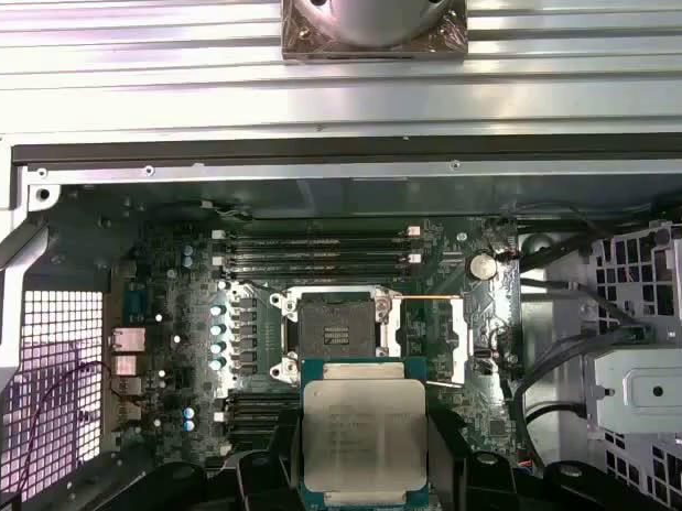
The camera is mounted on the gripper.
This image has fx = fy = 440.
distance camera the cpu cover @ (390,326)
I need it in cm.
The depth is 33.3 cm.
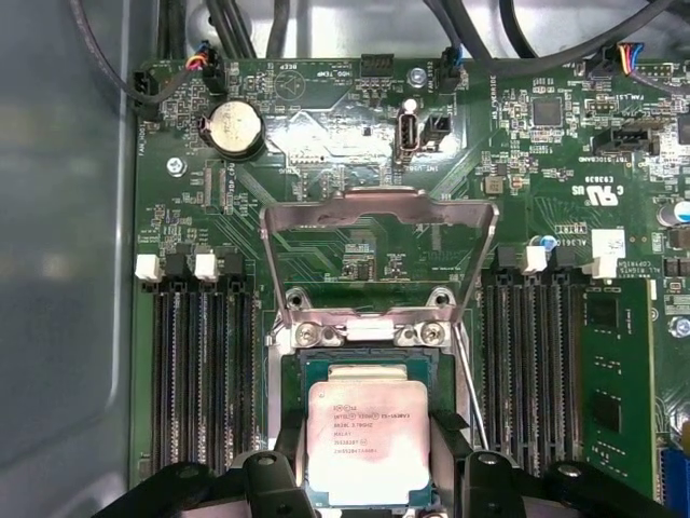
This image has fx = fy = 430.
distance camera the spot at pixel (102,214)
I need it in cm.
The depth is 14.8 cm.
